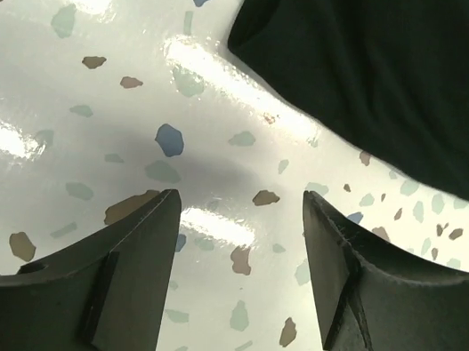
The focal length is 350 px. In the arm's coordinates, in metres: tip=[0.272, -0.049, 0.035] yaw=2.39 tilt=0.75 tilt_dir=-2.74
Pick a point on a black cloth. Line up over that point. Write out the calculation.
Black cloth: at (394, 31)
Spot straight below the gripper: (222, 180)
Gap right in the picture ≈ 0.100 m
Gap up in the picture ≈ 0.077 m
Picture right, in the arm's axes = (cos(yaw), sin(yaw)) = (cos(2.39), sin(2.39)) = (-0.731, 0.683)
Picture up, in the arm's axes = (-sin(yaw), cos(yaw)) = (-0.683, -0.731)
Move = gap right × picture right + gap up × picture up = 0.100 × (-0.731, 0.683) + 0.077 × (-0.683, -0.731) = (-0.126, 0.012) m
Goal = tip + move = (0.272, -0.049) + (-0.126, 0.012) = (0.146, -0.037) m
Length of the move = √((-0.126)² + 0.012²) = 0.127 m
Lined up to begin with (within 0.02 m)? 0.127 ≥ 0.02, so no
